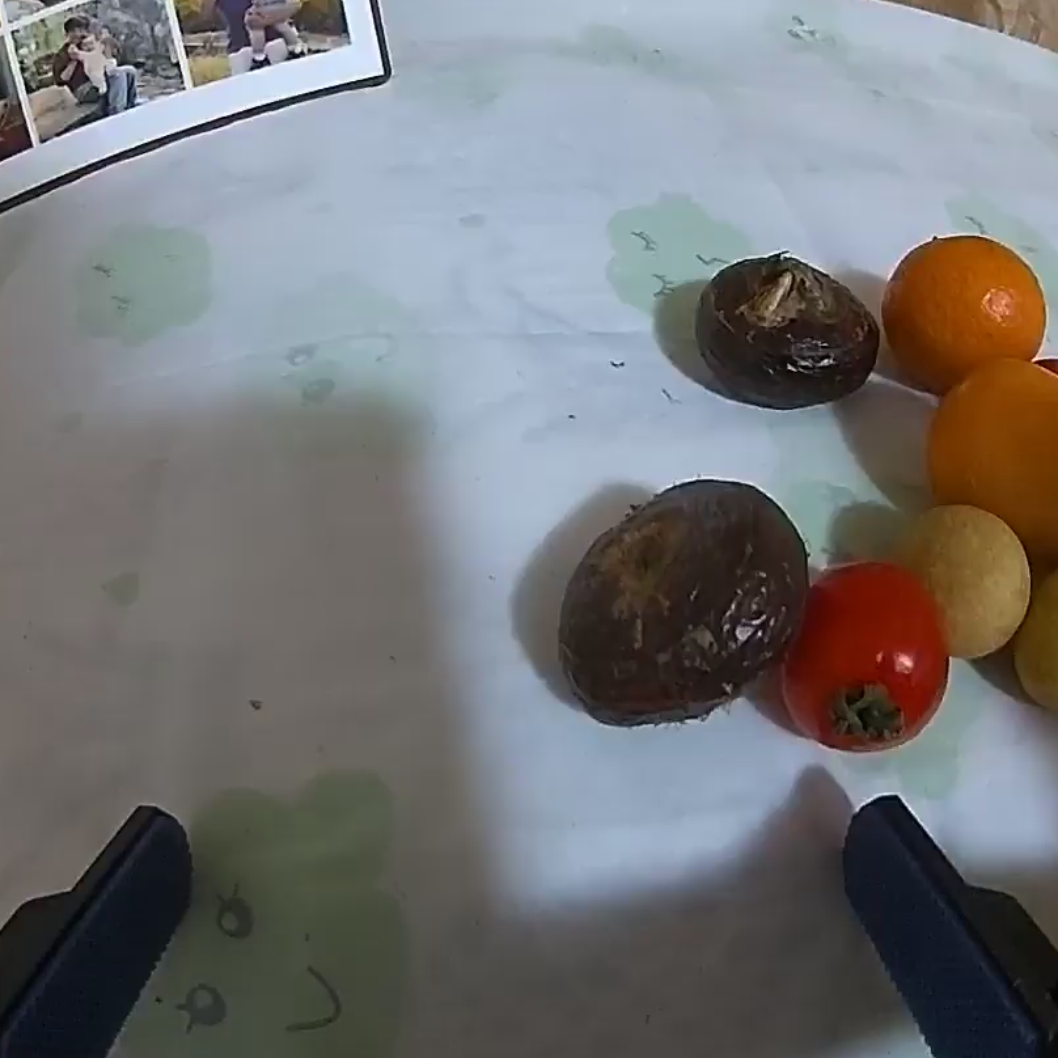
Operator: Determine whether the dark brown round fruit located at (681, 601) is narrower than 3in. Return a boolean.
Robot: True
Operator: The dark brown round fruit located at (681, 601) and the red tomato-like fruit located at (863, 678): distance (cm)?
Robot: It's about 2.9cm.
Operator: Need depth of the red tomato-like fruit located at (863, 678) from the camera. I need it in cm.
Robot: I'd say 10.5cm.
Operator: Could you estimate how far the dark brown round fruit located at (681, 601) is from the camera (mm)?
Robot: That's 107mm.
